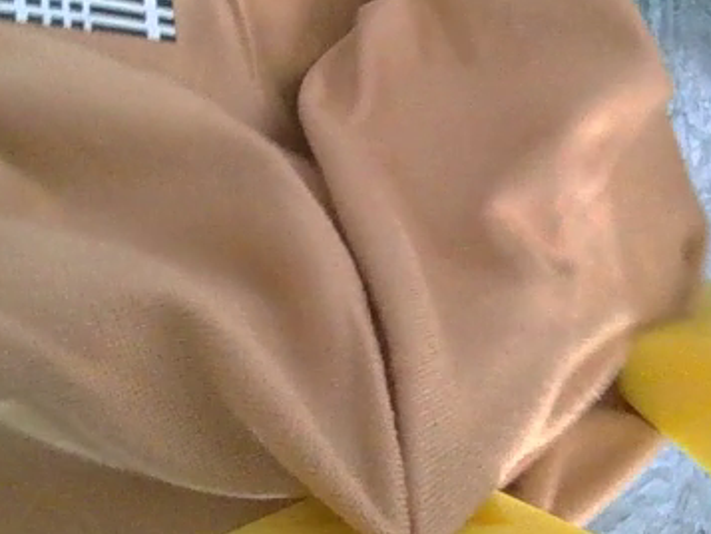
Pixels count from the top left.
(1) Along the viewing direction, how far away is the surface at column 449, row 38 (millimeters)? No need to be exact.
Solution: Roughly 148 millimeters.
(2) What depth would a depth sensor at the camera report for the surface at column 68, row 297 (millimeters)? No need to be exact.
Solution: Roughly 93 millimeters.
(3) So which is further, the surface at column 216, row 375 or the surface at column 273, row 8?
Solution: The surface at column 273, row 8.
